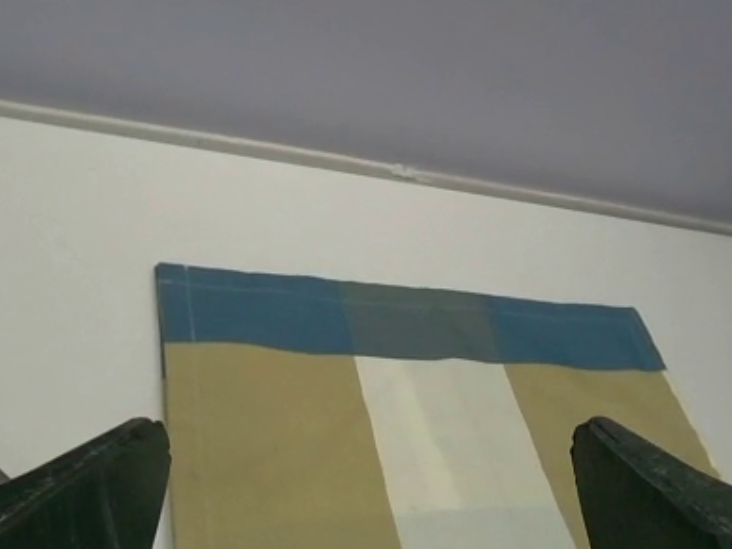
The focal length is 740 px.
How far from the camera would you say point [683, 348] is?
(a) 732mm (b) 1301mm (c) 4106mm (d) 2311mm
(a)
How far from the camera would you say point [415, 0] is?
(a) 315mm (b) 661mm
(b)
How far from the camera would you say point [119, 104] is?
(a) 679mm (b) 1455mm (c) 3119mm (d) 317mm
(a)
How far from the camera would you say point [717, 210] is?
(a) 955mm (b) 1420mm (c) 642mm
(a)
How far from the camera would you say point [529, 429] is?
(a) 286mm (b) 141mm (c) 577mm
(c)
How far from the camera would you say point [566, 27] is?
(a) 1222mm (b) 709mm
(b)
